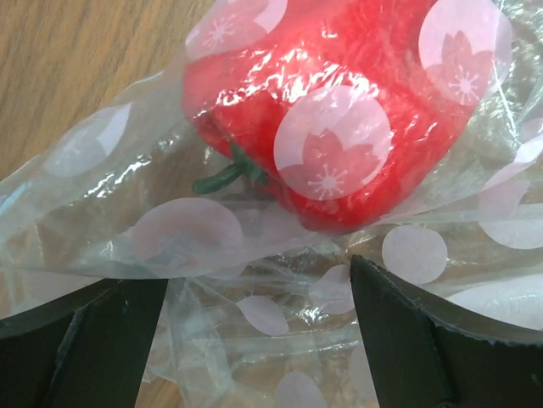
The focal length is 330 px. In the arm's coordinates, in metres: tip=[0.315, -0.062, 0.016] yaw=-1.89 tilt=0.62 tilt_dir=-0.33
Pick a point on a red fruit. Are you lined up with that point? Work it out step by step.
Red fruit: pixel (325, 97)
Going straight down, the gripper lands at: (258, 261)
Offset right in the picture: about 0.019 m
Offset up in the picture: about 0.066 m
Picture right, in the arm's axes = (cos(yaw), sin(yaw)) = (cos(-1.89), sin(-1.89)) = (-0.314, -0.949)
Picture up, in the arm's axes = (-sin(yaw), cos(yaw)) = (0.949, -0.314)
Move = offset right * picture right + offset up * picture up = 0.019 * (-0.314, -0.949) + 0.066 * (0.949, -0.314) = (0.057, -0.039) m
Target = tip + move = (0.315, -0.062) + (0.057, -0.039) = (0.372, -0.101) m
Distance to move = sqrt(0.057^2 + (-0.039)^2) = 0.069 m
Lined up (within 0.02 m)? 0.069 >= 0.02, so no
